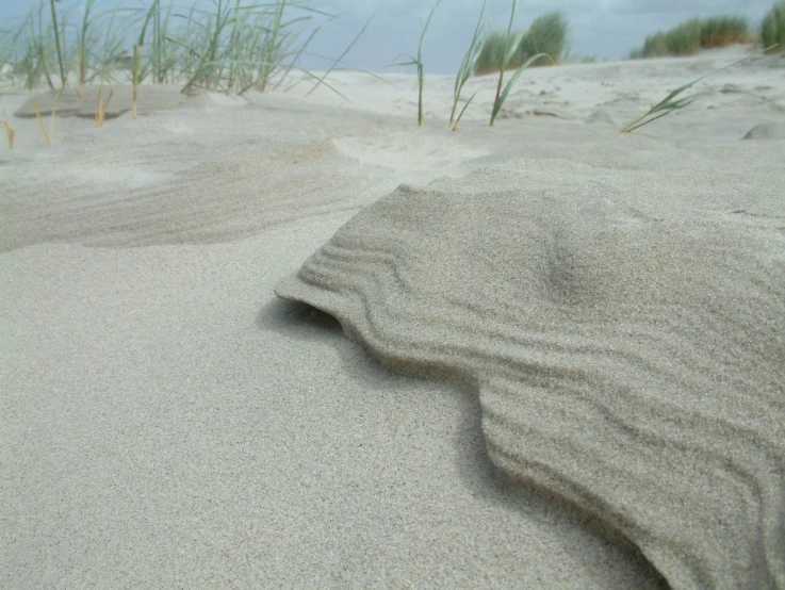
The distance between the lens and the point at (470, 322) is 94.9 centimetres.
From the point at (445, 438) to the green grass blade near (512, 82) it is 89.1 centimetres.
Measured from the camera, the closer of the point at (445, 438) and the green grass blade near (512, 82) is the point at (445, 438).
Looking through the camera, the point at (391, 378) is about 95.6 centimetres away.
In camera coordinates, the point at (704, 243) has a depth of 94.8 centimetres.
